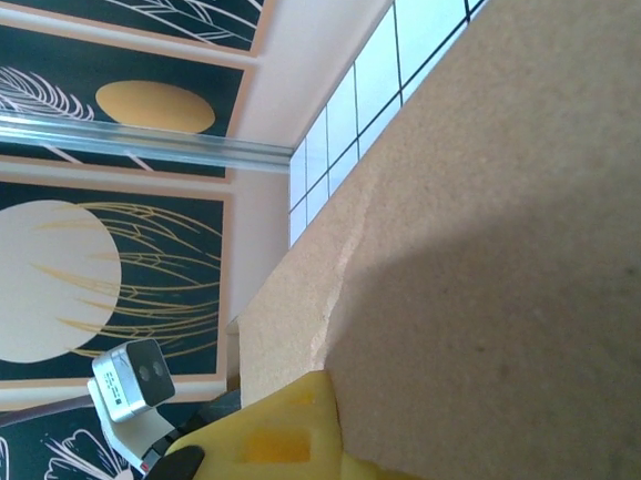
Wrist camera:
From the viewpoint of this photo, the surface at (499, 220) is 6 cm away.
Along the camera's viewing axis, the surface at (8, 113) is 70 cm out.
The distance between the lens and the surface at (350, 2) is 48 cm.
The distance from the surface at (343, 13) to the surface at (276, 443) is 51 cm.
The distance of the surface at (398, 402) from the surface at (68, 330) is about 75 cm.
